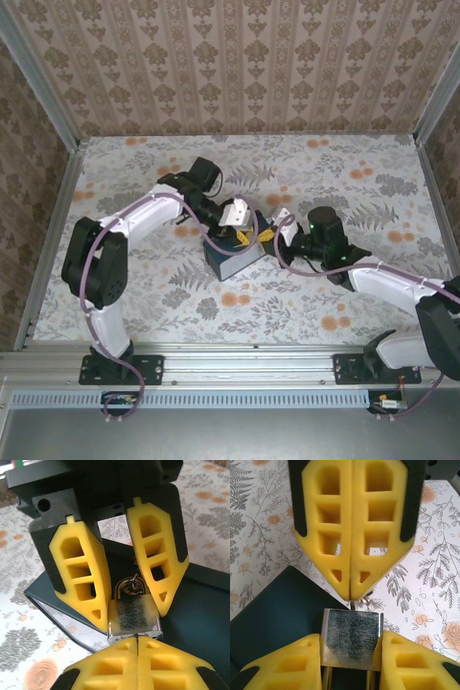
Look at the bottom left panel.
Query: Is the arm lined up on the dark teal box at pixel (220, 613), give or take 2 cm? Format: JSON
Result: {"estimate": false}
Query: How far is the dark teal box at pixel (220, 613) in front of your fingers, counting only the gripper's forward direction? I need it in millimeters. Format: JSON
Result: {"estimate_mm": 26}
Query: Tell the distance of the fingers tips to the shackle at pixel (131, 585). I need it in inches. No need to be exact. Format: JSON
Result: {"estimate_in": 2}
